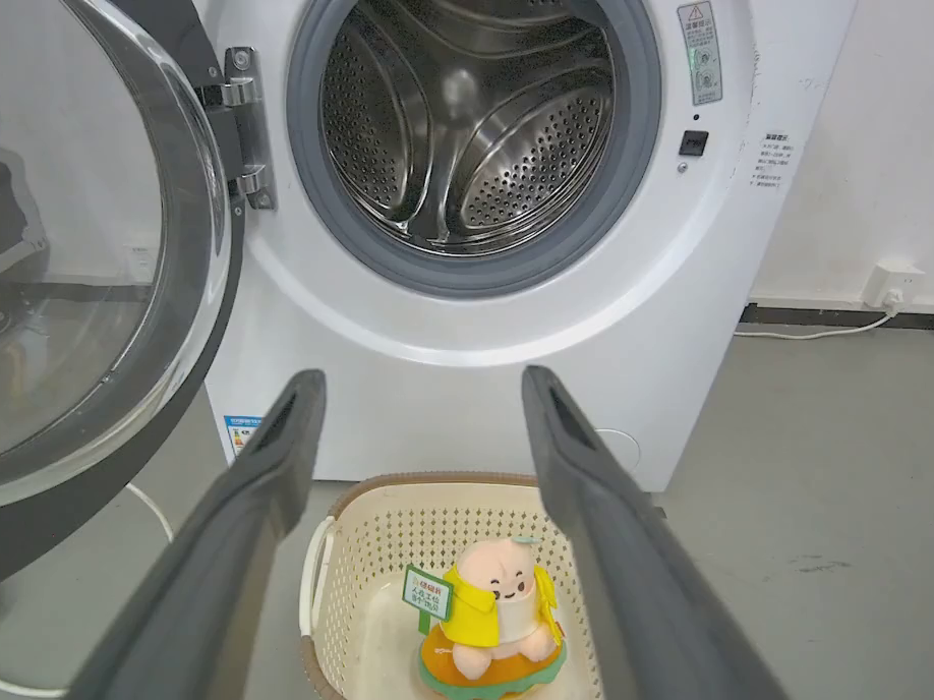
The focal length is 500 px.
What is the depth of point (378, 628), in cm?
54.3
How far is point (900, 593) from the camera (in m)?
0.592
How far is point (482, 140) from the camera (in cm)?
78.2
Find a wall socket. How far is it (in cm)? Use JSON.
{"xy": [894, 276], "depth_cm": 103.5}
